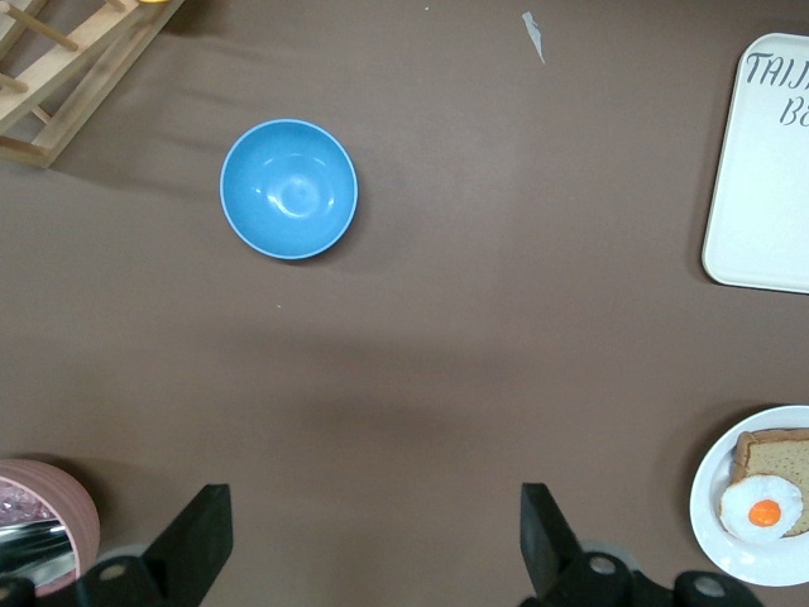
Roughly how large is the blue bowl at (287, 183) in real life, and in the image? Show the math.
Physical span ~ 13.5 cm
Edge pixels: (288, 119), (288, 258)
Span in pixels = 258 - 119 = 139 px
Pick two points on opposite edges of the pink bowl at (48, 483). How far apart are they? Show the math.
Physical span ~ 12.8 cm
Edge pixels: (22, 459), (96, 552)
Span in pixels = sqrt((96 - 22)**2 + (552 - 459)**2) = 119 px
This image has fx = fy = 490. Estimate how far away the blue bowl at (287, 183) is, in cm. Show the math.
Distance from the camera = focal length * physical span / span in pixels = 490 * 13.5 / 139 = 47.6 cm
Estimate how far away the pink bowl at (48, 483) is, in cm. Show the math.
Distance from the camera = focal length * physical span / span in pixels = 490 * 12.8 / 119 = 52.7 cm
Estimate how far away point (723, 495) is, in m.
0.562
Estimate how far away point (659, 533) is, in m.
0.593
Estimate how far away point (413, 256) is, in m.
0.540
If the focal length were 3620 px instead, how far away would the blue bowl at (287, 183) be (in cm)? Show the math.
Distance from the camera = focal length * physical span / span in pixels = 3620 * 13.5 / 139 = 351.6 cm
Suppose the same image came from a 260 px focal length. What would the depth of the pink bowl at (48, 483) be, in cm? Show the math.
Distance from the camera = focal length * physical span / span in pixels = 260 * 12.8 / 119 = 28.0 cm
